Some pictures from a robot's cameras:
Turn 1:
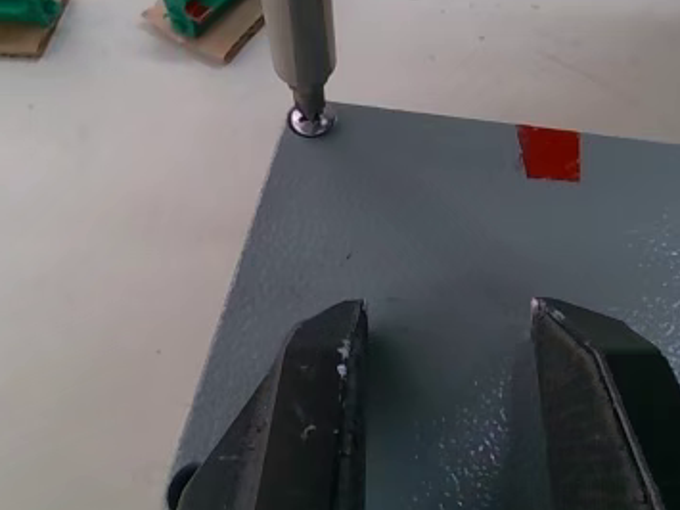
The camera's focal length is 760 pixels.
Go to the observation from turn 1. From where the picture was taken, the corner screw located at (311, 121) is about 12.5 cm away.
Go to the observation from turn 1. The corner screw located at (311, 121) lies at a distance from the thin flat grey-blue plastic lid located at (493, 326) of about 4.6 cm.
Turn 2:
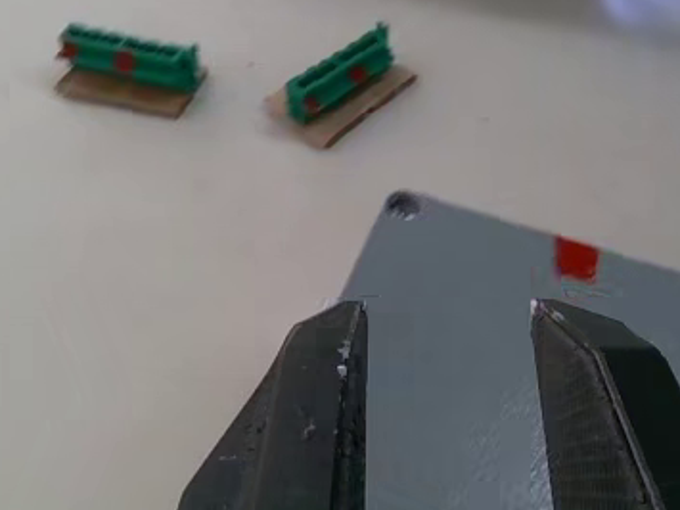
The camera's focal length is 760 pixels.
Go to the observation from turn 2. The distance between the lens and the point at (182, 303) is 20.7 cm.
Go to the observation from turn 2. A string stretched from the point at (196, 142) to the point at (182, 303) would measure 6.3 cm.
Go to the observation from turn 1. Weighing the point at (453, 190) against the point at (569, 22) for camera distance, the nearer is the point at (453, 190).
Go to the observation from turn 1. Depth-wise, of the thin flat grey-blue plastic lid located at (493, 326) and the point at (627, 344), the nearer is the point at (627, 344).
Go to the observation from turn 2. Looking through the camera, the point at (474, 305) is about 15.9 cm away.
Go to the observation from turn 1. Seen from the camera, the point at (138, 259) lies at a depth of 17.0 cm.
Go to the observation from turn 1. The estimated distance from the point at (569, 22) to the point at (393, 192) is 11.5 cm.
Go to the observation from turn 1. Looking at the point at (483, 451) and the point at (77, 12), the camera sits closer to the point at (483, 451).
